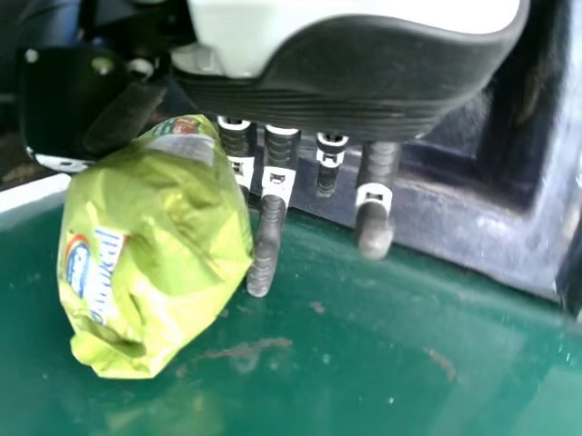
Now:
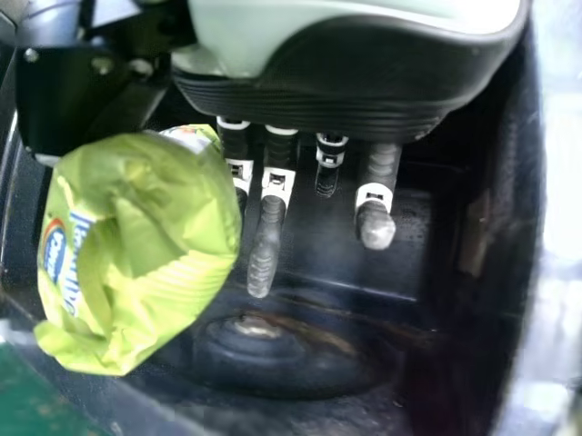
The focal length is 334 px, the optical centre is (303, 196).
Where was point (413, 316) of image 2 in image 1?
[473, 171]
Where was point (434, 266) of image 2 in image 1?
[492, 132]
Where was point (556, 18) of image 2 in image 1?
out of view
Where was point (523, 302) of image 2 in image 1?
[558, 88]
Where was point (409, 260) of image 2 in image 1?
[472, 125]
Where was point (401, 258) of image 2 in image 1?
[466, 123]
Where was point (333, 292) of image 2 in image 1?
[407, 147]
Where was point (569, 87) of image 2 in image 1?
out of view
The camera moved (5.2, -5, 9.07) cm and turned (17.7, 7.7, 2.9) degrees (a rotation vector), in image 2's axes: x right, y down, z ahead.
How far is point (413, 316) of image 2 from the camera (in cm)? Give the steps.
Same point in image 1: (473, 171)
Lens distortion: too large to triangulate
Estimated depth ≈ 36.6 cm
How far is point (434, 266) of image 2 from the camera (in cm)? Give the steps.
Same point in image 1: (492, 132)
Lens distortion: too large to triangulate
Estimated depth ≈ 37.7 cm
